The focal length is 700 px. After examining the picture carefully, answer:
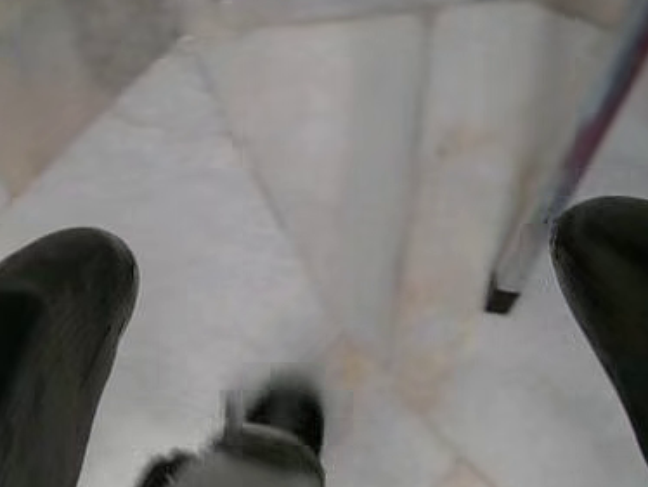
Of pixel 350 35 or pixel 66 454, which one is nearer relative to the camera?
pixel 66 454

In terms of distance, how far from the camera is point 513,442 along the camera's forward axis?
24.13 inches

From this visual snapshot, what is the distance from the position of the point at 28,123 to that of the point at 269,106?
0.223 meters

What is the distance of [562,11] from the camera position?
2.046 ft

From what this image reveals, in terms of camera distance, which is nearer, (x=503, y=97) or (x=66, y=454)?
(x=66, y=454)

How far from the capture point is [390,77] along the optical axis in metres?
0.622

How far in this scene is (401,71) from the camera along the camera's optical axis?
622 millimetres

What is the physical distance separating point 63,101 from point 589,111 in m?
0.440

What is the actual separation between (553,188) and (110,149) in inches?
14.71

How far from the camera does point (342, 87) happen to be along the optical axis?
621mm

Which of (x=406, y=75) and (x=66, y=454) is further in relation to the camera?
(x=406, y=75)

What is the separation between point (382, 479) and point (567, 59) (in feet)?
1.298

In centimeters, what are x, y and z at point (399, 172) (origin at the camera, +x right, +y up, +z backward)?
(6.6, 6.2, -62.1)

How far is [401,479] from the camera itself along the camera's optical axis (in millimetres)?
611

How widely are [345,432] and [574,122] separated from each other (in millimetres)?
332

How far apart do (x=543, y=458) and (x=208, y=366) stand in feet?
0.972

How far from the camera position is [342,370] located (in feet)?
2.012

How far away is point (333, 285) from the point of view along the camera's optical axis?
616 millimetres

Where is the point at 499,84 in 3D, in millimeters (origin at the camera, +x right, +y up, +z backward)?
(152, 139, -623)

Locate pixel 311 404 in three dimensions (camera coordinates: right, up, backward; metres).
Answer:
(-0.011, -0.141, -0.610)

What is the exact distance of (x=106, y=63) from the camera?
0.618 meters
